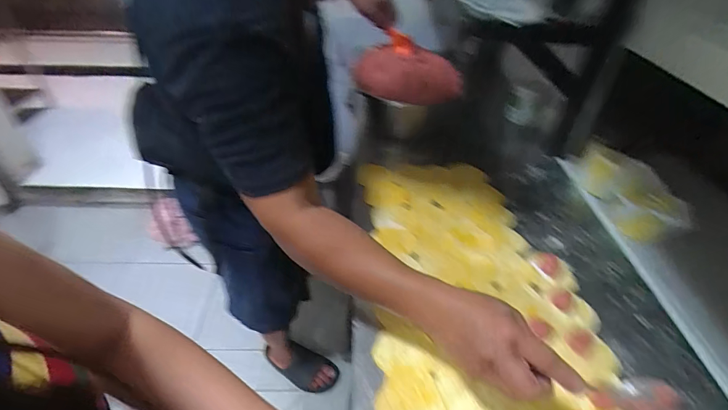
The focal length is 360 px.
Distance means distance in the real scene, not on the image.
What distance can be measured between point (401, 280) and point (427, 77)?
568 millimetres

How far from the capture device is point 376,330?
0.515 metres

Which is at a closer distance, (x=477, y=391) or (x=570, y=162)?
(x=477, y=391)

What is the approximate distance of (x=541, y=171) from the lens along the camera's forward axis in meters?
0.801

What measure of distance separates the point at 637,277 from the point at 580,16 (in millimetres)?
465

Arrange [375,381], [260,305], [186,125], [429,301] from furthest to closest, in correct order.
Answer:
[260,305] > [186,125] > [375,381] > [429,301]

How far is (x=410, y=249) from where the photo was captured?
0.635 m

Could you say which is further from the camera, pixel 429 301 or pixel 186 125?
pixel 186 125

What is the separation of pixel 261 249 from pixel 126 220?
1.189 metres

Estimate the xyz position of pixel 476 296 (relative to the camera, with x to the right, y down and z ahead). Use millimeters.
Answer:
(125, 102, 406)

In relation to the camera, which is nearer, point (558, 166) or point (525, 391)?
point (525, 391)

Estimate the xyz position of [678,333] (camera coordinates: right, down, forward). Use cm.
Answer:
(44.9, 18.4, 52.1)

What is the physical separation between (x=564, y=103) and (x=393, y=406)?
2.551ft

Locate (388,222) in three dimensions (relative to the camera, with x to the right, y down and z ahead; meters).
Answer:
(0.046, 0.033, 0.676)

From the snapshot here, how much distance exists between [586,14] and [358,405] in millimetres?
747

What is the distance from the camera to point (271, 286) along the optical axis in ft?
2.860

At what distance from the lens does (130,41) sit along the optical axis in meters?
2.166

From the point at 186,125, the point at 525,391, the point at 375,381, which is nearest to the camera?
the point at 525,391

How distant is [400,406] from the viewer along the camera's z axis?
0.443 meters

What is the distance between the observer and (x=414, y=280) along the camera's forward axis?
433 millimetres

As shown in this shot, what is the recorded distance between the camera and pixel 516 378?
34.9cm

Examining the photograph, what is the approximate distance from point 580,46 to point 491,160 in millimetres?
310

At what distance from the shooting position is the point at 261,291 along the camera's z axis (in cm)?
89.2
